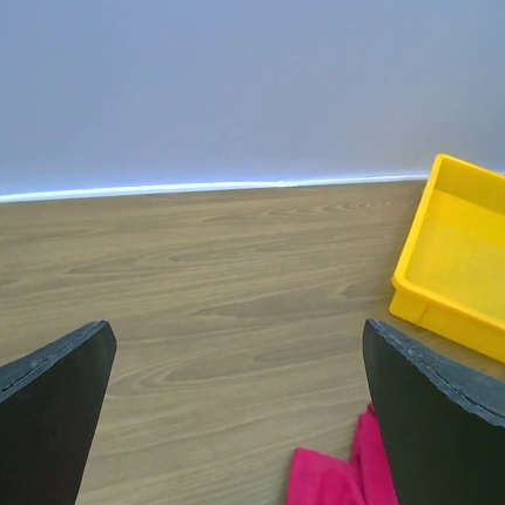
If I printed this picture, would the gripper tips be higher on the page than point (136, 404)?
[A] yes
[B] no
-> A
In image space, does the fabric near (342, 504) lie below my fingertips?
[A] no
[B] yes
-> B
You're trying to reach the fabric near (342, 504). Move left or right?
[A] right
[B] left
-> A
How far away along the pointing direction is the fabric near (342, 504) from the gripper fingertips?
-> 0.8 centimetres.
